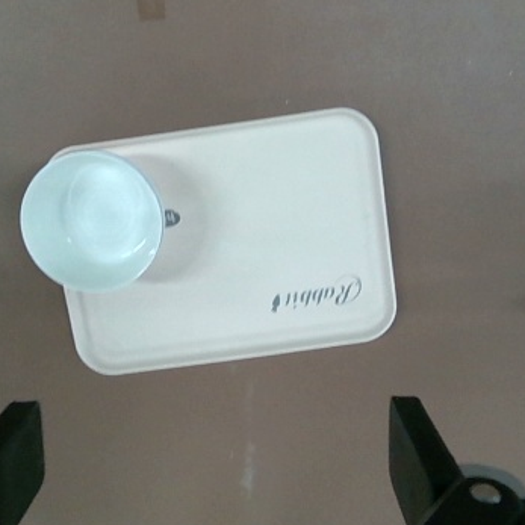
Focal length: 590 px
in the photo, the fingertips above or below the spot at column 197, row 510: above
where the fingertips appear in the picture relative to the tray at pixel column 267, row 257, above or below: below
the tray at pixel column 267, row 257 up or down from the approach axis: down
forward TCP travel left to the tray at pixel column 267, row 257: 381 mm
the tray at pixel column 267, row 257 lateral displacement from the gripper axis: right by 20 mm
